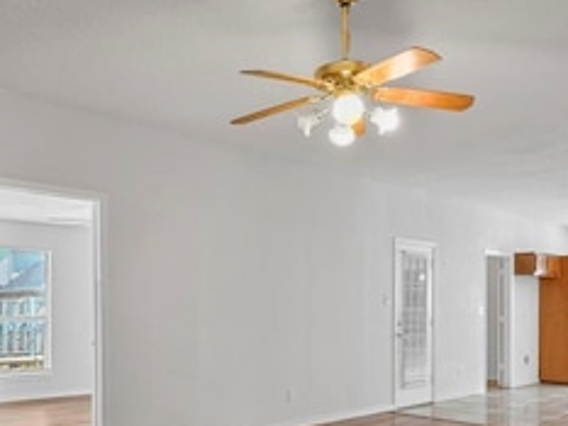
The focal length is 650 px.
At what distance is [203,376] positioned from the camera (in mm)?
5505

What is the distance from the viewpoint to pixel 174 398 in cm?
526

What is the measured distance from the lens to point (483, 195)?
873 cm

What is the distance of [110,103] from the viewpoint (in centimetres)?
482

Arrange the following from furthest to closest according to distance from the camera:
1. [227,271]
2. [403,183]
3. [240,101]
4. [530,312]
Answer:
[530,312]
[403,183]
[227,271]
[240,101]

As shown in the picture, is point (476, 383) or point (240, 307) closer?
point (240, 307)

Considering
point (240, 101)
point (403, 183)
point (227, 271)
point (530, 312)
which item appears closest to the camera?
point (240, 101)

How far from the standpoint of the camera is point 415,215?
8.25 m

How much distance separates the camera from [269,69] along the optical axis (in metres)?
4.16

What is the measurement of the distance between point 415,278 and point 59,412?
4.61 m

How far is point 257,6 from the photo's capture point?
3349 millimetres

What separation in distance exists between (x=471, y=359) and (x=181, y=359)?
5056 mm

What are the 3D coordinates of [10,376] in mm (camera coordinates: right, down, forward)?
(-3540, 2131, 7984)

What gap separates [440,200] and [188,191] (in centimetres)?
419

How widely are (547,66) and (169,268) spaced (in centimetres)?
311

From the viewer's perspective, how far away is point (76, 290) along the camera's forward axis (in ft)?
28.9

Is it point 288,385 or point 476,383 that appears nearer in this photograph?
point 288,385

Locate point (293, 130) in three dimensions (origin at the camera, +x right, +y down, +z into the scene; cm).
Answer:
(7, -64, 557)

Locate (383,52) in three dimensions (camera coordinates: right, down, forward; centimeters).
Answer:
(56, -87, 392)

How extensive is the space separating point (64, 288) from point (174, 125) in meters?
4.34

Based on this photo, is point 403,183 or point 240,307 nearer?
point 240,307

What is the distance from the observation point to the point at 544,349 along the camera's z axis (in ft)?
34.2

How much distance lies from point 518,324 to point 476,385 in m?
1.65
